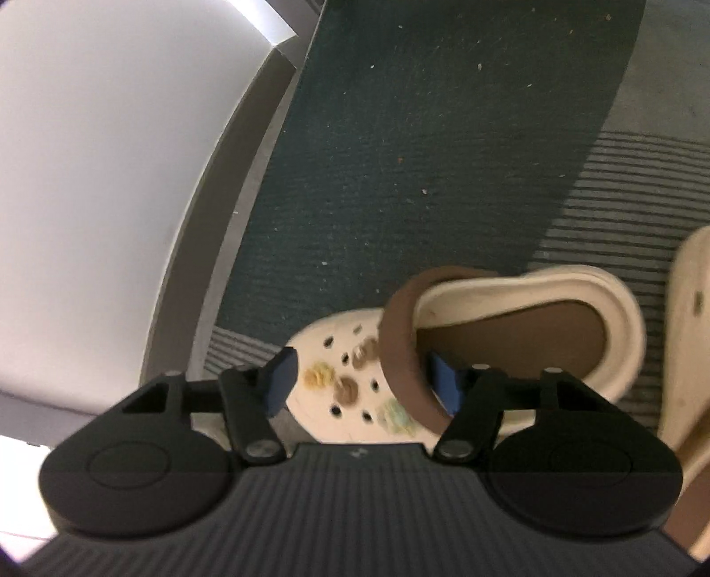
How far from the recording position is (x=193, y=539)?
0.035m

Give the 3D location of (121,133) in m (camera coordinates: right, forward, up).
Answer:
(-0.314, 0.310, 0.204)

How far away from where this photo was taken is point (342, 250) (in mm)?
337

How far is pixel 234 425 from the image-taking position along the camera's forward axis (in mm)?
66

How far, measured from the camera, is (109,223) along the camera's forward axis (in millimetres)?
317

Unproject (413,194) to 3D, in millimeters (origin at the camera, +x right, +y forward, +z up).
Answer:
(51, 316, 95)

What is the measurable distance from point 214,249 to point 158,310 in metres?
0.122

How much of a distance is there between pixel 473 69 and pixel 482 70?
0.012m

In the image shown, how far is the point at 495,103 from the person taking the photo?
0.988 ft

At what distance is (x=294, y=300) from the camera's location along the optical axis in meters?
0.349

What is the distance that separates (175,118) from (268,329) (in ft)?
1.101

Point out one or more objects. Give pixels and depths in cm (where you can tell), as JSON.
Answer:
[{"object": "cream clog", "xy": [355, 377]}, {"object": "doormat", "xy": [443, 155], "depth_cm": 31.3}]

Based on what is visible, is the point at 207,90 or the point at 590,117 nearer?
the point at 590,117

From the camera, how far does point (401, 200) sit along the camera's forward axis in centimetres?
32.1

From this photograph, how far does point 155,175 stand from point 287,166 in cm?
19.0

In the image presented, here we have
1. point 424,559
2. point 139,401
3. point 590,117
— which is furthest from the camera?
point 590,117

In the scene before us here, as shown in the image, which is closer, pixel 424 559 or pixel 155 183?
pixel 424 559

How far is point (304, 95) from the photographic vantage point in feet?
1.527
